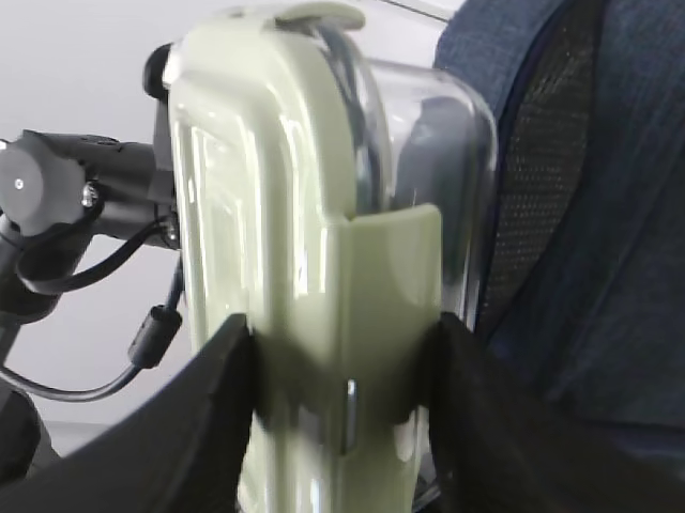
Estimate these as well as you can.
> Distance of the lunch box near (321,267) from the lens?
3.6 inches.
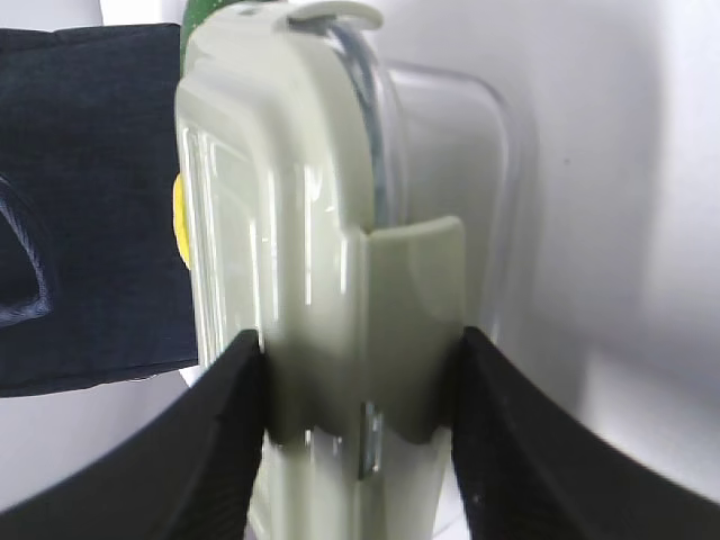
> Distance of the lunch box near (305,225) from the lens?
3.8 inches.
